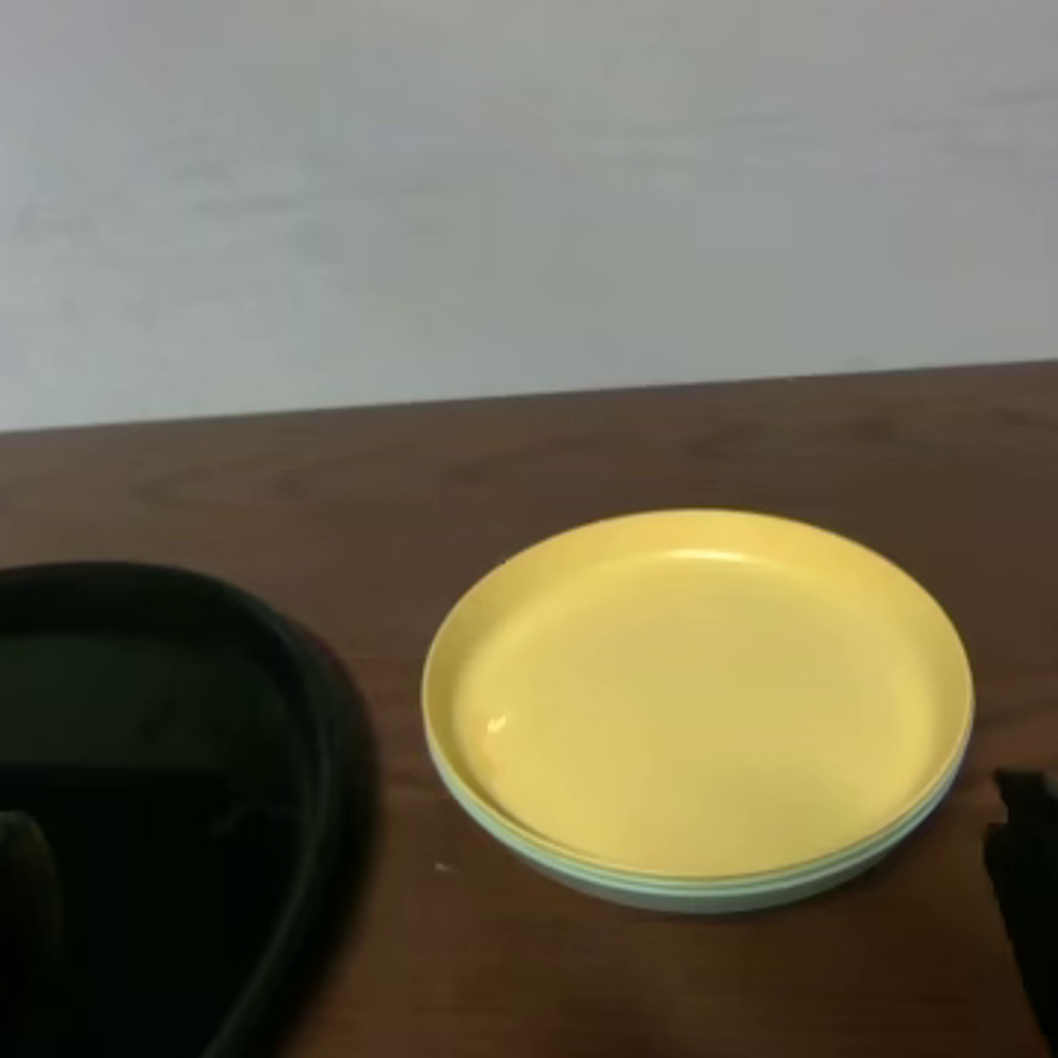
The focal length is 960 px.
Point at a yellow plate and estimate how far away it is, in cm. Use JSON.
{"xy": [697, 689], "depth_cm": 35.5}
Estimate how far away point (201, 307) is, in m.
0.619
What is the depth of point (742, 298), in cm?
58.6
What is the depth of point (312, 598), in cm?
45.1
